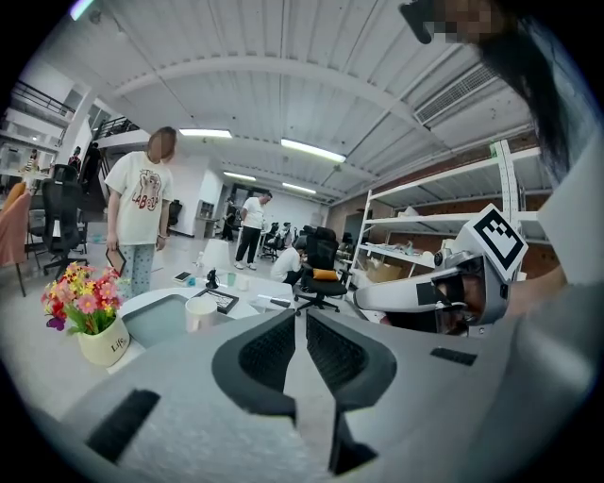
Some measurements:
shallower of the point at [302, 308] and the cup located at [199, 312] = cup located at [199, 312]
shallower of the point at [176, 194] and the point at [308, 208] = point at [176, 194]
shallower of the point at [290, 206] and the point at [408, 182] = point at [408, 182]
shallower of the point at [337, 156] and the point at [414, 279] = point at [414, 279]
